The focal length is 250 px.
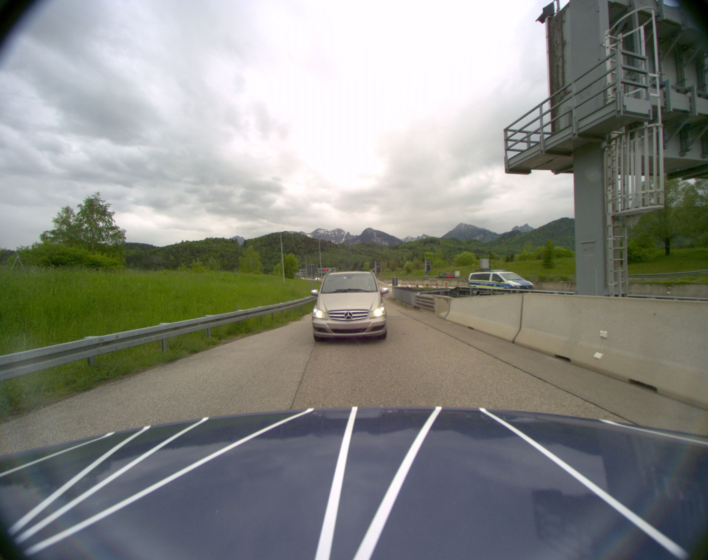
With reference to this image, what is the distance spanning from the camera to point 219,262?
37592mm

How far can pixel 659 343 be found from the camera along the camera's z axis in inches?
126

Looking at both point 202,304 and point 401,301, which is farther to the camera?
point 401,301

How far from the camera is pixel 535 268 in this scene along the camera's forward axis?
49.5 meters

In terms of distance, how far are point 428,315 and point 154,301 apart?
10982 millimetres

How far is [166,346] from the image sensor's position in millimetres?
5543

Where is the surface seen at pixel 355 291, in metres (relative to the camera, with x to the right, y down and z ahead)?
(0.01, 0.31, 8.39)

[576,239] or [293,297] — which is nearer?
[576,239]

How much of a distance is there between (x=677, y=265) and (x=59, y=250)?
58720mm

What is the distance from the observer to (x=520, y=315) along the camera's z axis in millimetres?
5638

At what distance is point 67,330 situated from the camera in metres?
6.08

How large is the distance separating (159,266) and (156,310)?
32537mm

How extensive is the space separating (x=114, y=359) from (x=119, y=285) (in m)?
8.18

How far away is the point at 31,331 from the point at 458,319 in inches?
427

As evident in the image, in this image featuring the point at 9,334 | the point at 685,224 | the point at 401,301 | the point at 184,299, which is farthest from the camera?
the point at 685,224

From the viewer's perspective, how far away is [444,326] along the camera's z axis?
8.63 m

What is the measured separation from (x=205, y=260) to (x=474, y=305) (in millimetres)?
39486

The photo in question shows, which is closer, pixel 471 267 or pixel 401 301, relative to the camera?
pixel 401 301

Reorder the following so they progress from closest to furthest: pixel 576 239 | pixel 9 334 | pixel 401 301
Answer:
pixel 9 334 < pixel 576 239 < pixel 401 301

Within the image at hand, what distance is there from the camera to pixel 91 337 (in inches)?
233

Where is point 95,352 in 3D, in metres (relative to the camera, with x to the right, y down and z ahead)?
(-4.16, 1.12, 3.98)

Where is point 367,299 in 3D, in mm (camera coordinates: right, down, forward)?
(314, 417, 6416)

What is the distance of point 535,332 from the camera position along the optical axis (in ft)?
17.0
